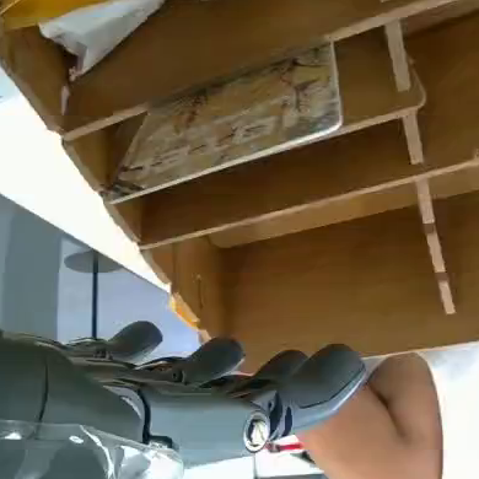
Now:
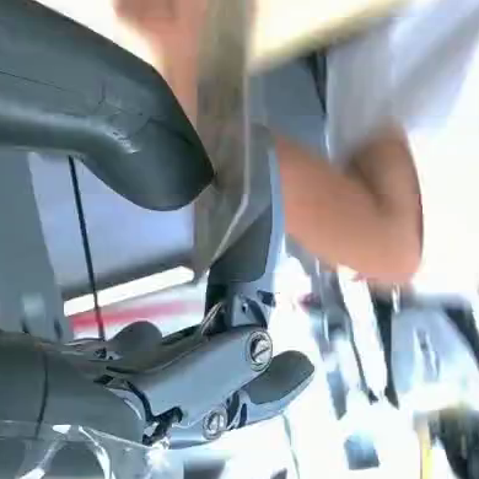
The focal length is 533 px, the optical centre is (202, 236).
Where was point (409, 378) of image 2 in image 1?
out of view
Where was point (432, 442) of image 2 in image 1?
out of view
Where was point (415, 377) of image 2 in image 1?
out of view
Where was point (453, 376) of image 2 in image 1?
out of view
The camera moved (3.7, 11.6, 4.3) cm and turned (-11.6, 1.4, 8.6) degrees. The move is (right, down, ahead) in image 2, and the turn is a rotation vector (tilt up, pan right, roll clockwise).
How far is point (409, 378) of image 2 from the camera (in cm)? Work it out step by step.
Match in image 1: out of view, so can't triangulate
Estimated depth ≈ 176.5 cm
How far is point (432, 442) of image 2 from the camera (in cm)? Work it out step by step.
Match in image 1: out of view, so can't triangulate
Estimated depth ≈ 179.2 cm
